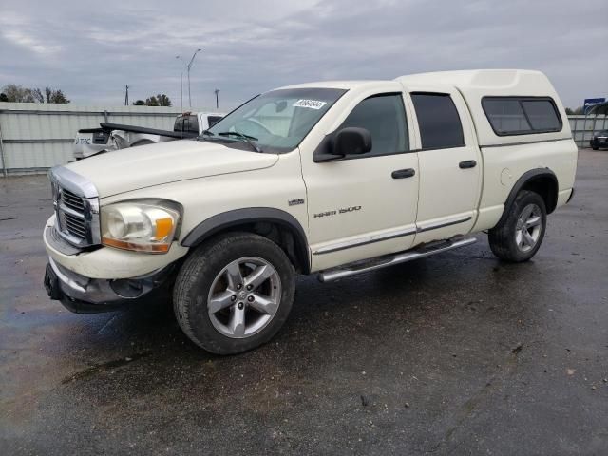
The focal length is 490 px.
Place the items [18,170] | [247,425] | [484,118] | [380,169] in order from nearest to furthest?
[247,425], [380,169], [484,118], [18,170]

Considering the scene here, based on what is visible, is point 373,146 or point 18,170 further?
point 18,170

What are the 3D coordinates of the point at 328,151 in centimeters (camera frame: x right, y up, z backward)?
(18, 57, -367)

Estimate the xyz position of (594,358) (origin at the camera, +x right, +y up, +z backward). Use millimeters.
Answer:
(2041, -919, -3451)

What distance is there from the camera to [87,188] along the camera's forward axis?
119 inches

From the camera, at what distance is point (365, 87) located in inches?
161

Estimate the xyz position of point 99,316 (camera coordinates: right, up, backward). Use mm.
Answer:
(-1747, -758, -4188)

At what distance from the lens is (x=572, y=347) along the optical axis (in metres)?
3.63

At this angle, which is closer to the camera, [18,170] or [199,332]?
[199,332]

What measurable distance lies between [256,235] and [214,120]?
796 cm

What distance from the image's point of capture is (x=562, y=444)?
256 centimetres

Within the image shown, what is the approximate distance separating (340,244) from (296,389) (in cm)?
121

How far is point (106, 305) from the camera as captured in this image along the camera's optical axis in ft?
10.4

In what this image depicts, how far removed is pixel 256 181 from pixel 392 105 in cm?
155

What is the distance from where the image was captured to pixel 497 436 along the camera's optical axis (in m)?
2.62

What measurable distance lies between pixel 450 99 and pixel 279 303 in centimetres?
261

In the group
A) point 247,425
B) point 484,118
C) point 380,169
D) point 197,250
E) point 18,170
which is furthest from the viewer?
point 18,170

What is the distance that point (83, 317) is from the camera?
418cm

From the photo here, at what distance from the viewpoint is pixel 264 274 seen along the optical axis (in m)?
3.46

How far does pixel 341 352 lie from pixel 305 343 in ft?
1.01

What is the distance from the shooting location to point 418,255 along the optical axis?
444 cm

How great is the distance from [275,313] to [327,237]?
2.31 feet

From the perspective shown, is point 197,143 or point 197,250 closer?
point 197,250
